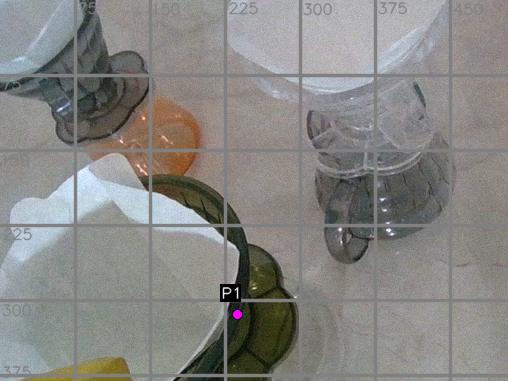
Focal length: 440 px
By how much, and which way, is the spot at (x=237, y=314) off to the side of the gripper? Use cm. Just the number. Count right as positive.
-3.1
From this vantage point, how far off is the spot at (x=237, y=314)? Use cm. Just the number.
15.8
